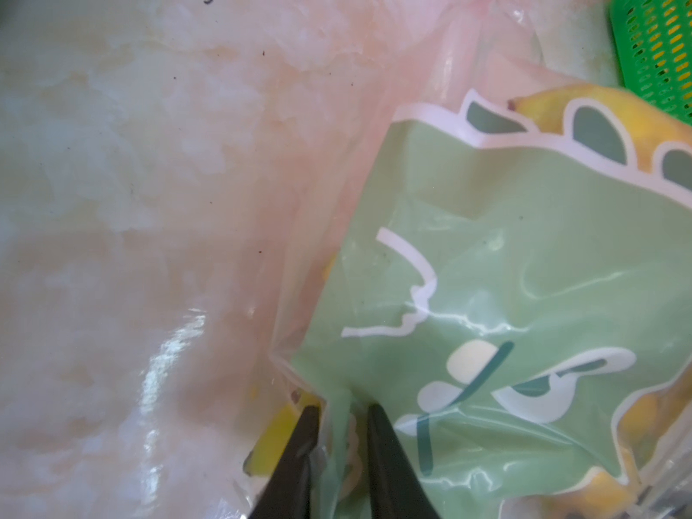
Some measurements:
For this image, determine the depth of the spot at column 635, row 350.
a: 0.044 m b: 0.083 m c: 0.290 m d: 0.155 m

b

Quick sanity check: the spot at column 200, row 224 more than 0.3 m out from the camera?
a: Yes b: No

b

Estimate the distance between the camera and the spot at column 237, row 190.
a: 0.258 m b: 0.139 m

b

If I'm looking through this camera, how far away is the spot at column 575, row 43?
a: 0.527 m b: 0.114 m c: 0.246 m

c

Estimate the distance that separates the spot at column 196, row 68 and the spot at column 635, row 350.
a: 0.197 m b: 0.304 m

a

